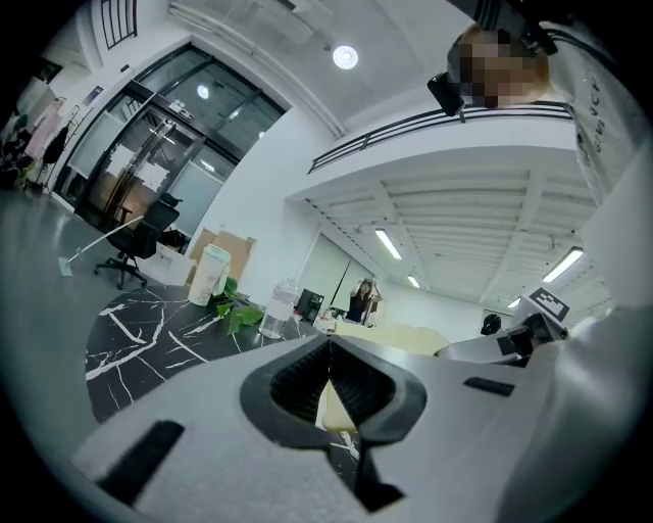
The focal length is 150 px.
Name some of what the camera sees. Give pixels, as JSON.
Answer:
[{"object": "bread", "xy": [393, 338]}]

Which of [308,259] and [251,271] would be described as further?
[308,259]

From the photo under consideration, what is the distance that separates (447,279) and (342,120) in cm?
547.2

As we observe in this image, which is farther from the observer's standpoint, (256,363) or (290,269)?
(290,269)

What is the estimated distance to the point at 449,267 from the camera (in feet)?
11.00

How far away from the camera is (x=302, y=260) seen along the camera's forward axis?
3.71 meters

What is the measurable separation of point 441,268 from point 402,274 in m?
1.78

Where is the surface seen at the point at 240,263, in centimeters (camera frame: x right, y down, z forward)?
(-166.5, 5.2, 272.4)

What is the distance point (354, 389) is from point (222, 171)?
375.7cm

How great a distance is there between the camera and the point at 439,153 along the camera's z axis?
3.555ft

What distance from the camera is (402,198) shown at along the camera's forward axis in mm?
2236

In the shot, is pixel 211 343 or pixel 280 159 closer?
pixel 211 343

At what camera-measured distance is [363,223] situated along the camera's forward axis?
3477 mm

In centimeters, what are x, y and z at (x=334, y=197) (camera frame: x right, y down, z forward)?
(14.4, -129.9, 305.2)

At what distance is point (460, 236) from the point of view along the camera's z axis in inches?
89.20

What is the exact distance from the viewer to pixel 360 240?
14.752 ft

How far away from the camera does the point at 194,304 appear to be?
372 mm

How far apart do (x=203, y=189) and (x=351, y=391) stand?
3.61 meters
